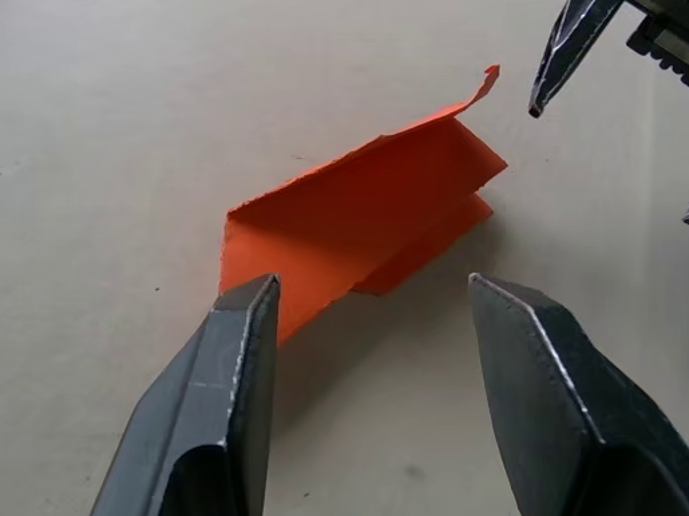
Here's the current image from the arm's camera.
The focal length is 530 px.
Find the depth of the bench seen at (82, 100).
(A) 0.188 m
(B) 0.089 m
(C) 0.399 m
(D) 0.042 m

A

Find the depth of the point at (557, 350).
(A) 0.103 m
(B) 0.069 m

B

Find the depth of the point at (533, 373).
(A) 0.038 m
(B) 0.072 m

B

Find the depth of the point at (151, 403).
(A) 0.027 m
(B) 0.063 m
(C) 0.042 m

B

